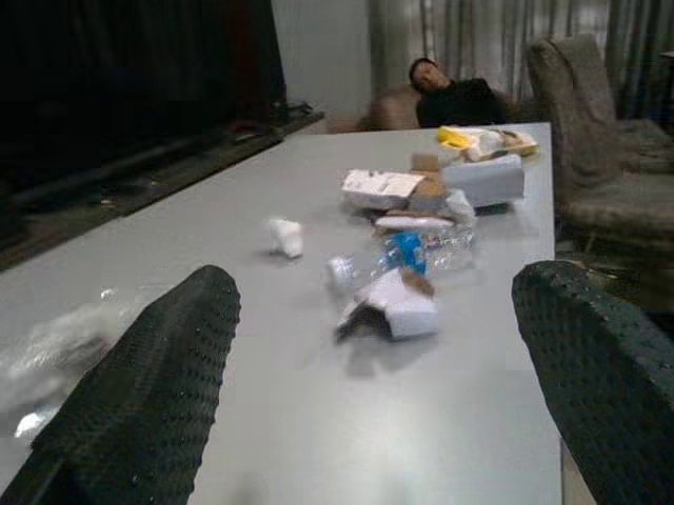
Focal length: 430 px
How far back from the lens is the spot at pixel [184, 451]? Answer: 7.1 centimetres.
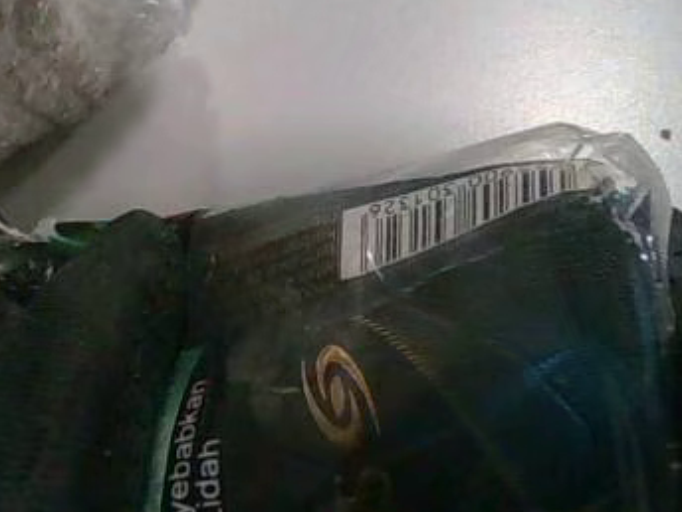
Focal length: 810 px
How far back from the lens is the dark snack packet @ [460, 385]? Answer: 7.4 centimetres.
